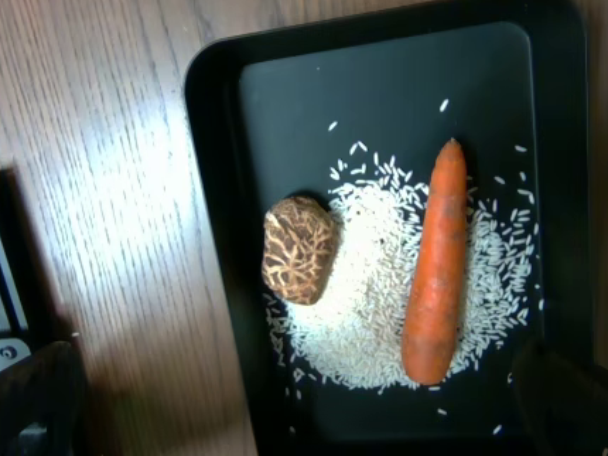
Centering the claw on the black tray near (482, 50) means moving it 9.6 cm right and 3.9 cm up.
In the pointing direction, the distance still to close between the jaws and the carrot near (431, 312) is 12.7 cm.
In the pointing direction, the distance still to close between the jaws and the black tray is 17.7 cm.
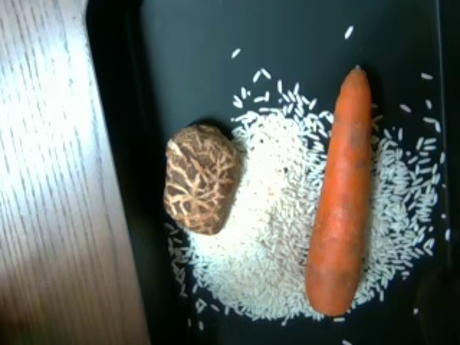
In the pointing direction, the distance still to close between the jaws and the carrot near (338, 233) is 12.8 cm.
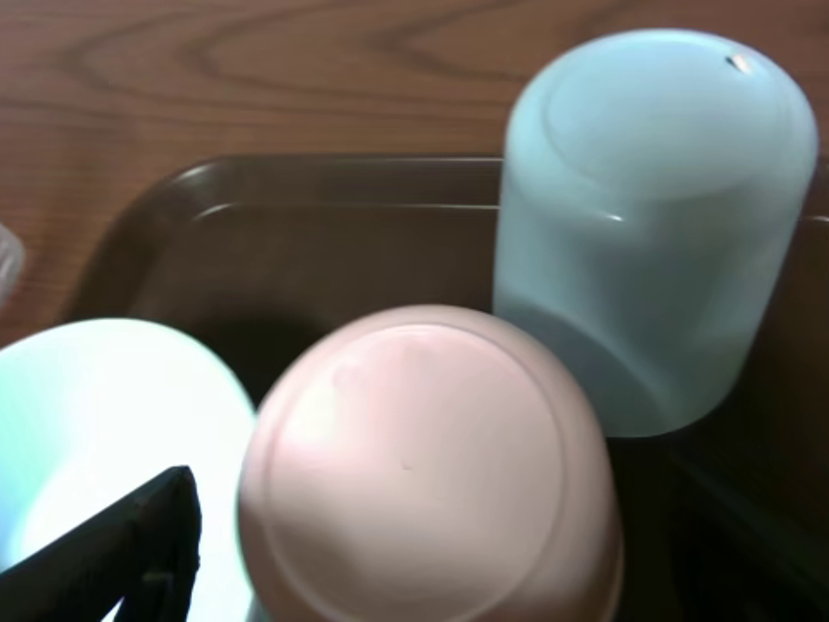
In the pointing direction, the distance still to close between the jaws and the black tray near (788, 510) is 3.6 cm.
